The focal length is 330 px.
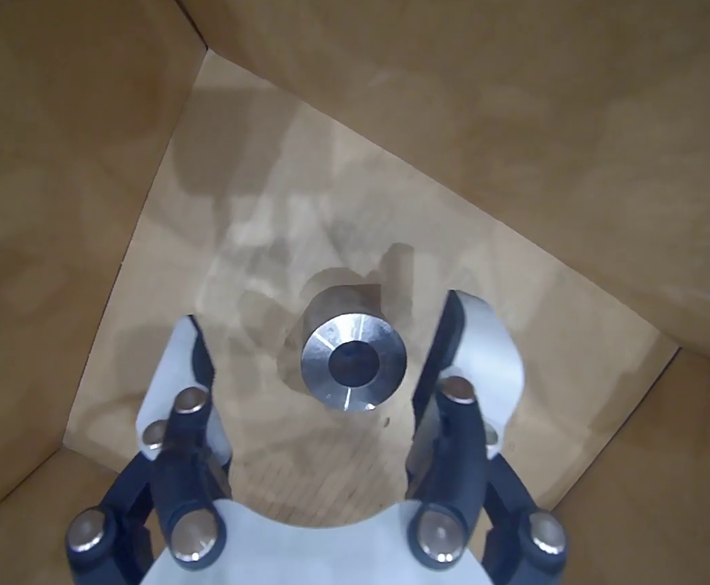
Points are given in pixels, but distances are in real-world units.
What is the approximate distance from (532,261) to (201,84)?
17.8cm

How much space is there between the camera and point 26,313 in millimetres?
106

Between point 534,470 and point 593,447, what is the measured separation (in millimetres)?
39

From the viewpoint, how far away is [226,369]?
0.170 metres

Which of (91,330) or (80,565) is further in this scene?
(91,330)

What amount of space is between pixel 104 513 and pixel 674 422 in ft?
0.845

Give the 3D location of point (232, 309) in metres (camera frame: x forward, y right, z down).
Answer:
(0.164, -0.062, 0.011)

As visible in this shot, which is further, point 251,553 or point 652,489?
point 652,489

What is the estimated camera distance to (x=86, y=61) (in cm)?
8.4

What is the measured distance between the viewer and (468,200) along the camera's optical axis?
0.524 feet

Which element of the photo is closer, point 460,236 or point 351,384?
point 351,384

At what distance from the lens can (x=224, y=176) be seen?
0.491ft

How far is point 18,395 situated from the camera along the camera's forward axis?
4.68 inches

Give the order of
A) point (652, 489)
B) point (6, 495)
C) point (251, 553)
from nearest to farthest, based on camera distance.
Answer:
point (251, 553) → point (6, 495) → point (652, 489)

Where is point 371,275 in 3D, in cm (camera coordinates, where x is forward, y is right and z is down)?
(16.6, 0.7, -0.6)

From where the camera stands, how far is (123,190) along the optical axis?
12.9cm

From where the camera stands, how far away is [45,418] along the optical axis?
5.68 inches

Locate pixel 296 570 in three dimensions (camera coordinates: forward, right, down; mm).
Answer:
(56, -10, 49)

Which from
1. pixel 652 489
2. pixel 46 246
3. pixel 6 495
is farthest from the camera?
pixel 652 489

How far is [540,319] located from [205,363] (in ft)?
0.541

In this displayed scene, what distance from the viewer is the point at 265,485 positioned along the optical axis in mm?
187

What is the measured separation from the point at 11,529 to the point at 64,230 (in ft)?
0.449

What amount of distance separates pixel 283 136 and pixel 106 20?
0.074 metres
